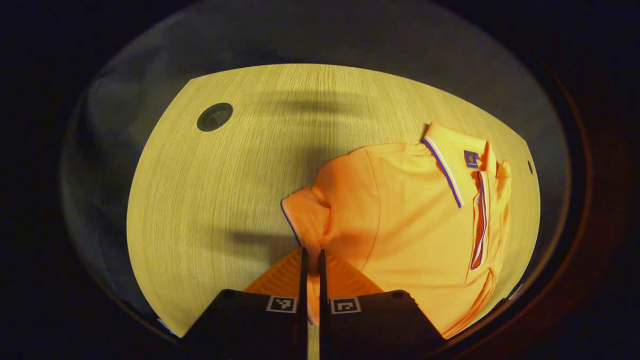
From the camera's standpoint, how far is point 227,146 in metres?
0.181

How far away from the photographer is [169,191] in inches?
6.39

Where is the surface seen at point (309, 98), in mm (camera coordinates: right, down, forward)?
(-13, -127, 207)

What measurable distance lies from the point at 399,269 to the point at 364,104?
0.230 m

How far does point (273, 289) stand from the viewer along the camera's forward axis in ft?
0.250

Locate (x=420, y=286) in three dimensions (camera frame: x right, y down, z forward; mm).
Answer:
(117, 136, 130)

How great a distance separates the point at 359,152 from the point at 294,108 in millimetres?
106

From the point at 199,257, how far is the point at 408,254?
232mm

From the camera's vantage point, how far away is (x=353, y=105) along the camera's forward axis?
0.663 feet

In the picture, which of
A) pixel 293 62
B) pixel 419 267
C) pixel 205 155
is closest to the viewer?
pixel 419 267

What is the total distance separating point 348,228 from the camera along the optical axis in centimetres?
15.2

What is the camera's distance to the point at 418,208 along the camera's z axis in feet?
0.531

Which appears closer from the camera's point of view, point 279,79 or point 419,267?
point 419,267

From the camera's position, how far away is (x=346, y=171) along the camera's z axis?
0.564ft

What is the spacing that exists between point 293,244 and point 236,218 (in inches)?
2.59

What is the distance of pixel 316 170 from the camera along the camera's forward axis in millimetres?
176

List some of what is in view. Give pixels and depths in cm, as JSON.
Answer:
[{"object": "orange polo shirt", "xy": [409, 221], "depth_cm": 15.7}, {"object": "wooden table", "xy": [213, 199], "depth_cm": 16.0}]

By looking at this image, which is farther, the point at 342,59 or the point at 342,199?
the point at 342,59
